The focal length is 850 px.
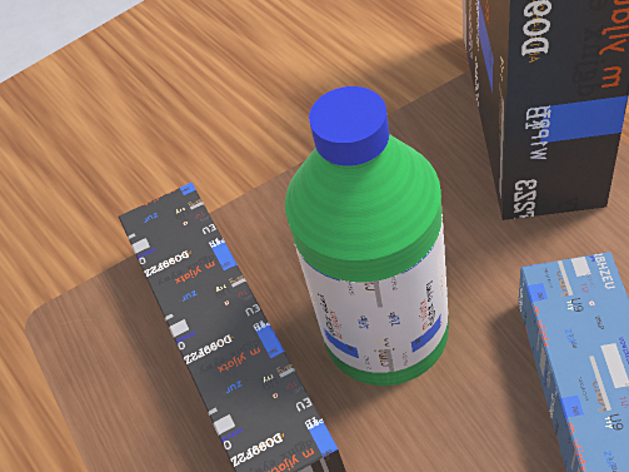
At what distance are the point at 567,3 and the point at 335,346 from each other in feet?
0.64

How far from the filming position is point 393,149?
13.50 inches

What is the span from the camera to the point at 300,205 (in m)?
0.36

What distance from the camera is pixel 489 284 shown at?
46.5cm

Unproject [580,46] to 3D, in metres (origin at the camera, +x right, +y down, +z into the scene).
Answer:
(0.122, -0.087, 0.386)

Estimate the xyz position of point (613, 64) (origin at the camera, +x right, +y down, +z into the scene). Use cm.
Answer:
(14.0, -8.1, 39.5)

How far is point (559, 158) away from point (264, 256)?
0.578 feet

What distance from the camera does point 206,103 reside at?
23.05 inches

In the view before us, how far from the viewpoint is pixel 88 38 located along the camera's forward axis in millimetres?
646

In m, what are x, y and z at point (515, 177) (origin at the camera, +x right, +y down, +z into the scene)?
(0.109, -0.032, 0.458)

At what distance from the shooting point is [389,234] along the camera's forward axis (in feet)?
1.13

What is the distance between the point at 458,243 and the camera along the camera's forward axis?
48.4 centimetres

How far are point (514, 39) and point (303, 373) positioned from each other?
0.20 m

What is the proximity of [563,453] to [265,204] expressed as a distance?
0.755ft

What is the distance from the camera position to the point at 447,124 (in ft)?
1.77

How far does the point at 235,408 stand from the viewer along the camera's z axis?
1.325 feet
